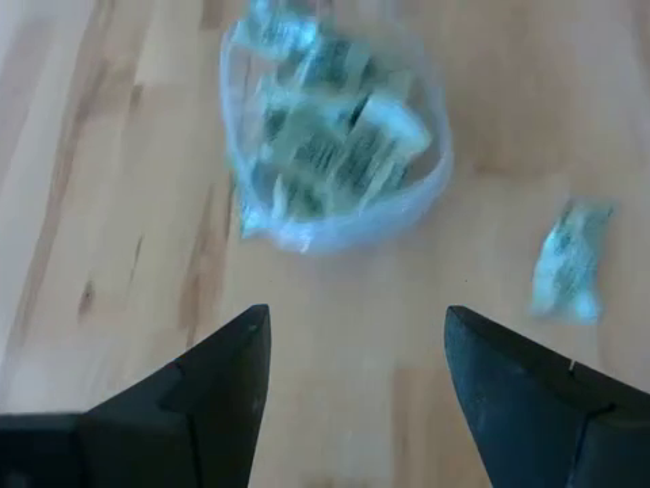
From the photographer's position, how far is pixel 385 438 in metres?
0.19

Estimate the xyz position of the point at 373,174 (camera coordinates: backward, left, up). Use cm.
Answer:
(-19.4, -2.1, 3.1)

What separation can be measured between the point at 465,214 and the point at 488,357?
0.14m

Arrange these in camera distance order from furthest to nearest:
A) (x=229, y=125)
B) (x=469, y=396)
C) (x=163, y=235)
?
(x=229, y=125) > (x=163, y=235) > (x=469, y=396)

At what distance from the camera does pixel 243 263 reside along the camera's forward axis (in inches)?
9.24

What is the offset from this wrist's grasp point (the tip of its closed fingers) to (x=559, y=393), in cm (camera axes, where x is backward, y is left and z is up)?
(4.6, -2.6, -0.2)

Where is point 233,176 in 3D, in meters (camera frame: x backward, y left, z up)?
(-0.258, 0.054, 0.039)

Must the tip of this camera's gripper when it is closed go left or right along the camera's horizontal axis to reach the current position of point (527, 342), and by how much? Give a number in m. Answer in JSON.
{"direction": "right", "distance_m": 0.030}

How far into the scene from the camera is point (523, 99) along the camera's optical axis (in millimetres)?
236

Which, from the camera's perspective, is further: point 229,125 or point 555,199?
point 229,125

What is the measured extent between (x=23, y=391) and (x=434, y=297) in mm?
224

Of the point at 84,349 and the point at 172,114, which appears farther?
the point at 172,114

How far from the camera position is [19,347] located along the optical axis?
0.24m

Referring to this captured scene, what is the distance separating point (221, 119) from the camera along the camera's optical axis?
27.7 cm

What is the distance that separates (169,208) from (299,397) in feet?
0.44

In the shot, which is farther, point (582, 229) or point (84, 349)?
point (84, 349)

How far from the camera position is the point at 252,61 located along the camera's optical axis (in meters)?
0.29

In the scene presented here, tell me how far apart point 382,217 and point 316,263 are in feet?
0.18

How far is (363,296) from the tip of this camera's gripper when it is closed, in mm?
105

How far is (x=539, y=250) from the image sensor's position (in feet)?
0.67

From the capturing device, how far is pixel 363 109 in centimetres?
19.6

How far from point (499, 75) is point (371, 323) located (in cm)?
15.6

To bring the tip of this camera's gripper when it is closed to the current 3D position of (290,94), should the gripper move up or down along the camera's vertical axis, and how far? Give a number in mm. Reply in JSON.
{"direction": "up", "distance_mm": 89}

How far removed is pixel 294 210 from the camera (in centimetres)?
19.9

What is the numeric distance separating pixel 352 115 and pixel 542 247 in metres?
0.11

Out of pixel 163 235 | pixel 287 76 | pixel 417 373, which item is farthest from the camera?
pixel 163 235

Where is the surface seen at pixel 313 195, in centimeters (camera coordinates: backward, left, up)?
(-19.7, 0.5, 2.1)
